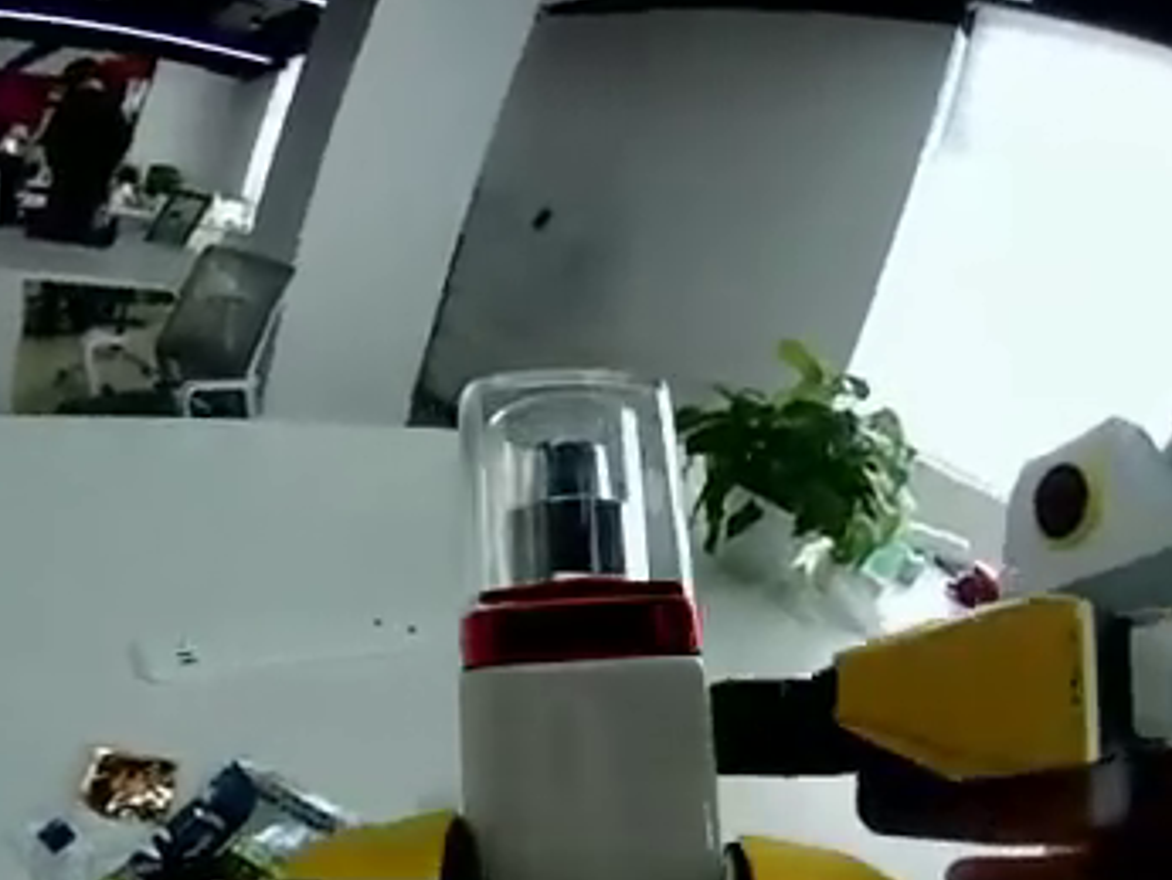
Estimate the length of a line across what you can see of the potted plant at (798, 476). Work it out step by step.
Physical size ≈ 31.9 cm
Opposite edges: (744, 392), (856, 566)
Size in the image = sqrt((856 - 744)^2 + (566 - 392)^2) = 207 px
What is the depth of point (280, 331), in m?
2.593
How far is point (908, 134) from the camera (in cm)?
226.8
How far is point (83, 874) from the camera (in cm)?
29.2
